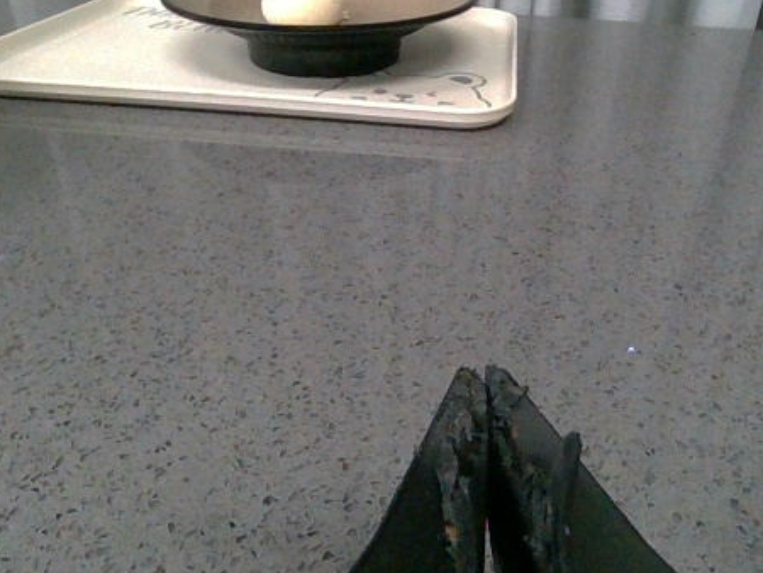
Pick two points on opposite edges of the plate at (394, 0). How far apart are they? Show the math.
Real span ≈ 15.8 cm
Edge pixels: (190, 19), (443, 19)
Apparent span = 443 - 190 = 253 px
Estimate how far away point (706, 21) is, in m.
0.663
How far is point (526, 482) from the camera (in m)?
0.074
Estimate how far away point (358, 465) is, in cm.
18.5
